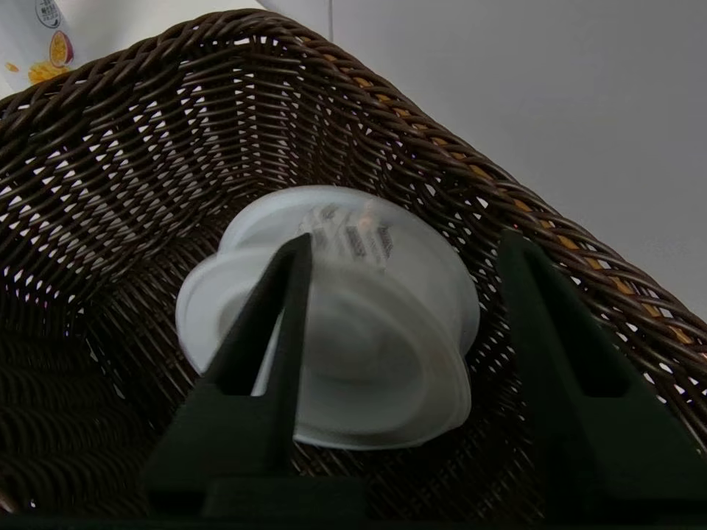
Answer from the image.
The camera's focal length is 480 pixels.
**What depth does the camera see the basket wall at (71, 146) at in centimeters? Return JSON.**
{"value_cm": 20.0}

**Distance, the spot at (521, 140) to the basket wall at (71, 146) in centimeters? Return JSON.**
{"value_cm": 23.5}

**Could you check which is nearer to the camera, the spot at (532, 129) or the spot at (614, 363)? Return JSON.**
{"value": "spot at (614, 363)"}

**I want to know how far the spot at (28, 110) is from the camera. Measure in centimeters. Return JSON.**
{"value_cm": 18.4}

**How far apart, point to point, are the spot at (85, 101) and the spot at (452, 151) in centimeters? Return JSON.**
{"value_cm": 14.8}

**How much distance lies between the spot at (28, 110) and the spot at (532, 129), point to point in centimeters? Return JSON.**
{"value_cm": 25.3}

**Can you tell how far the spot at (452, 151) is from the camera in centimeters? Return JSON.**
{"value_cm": 18.7}

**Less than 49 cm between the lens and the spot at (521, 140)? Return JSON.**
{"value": true}

